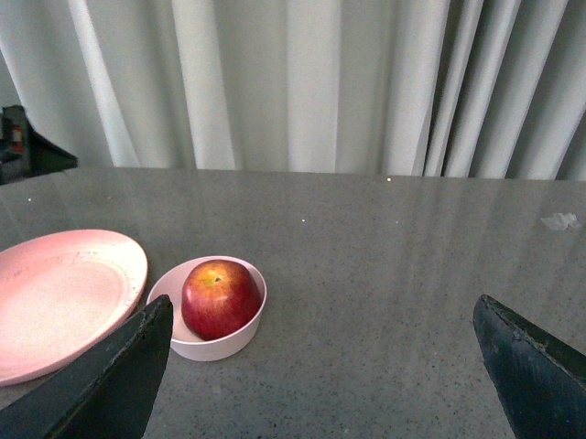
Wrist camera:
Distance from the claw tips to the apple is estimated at 10.1 in.
